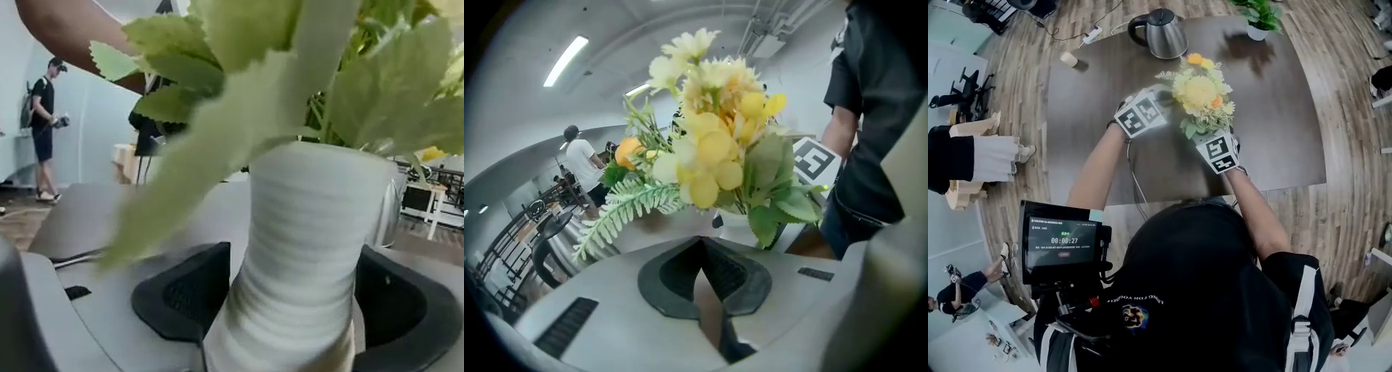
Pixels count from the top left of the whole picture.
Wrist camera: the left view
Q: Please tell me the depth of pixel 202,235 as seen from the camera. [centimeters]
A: Approx. 38.2 cm
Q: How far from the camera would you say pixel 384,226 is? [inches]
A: Approx. 10.8 in
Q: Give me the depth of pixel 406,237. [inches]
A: Approx. 13.5 in
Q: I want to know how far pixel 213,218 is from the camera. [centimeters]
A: Approx. 47.5 cm
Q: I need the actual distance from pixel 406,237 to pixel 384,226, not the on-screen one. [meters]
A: Approx. 0.202 m
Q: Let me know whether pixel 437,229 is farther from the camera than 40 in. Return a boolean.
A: True
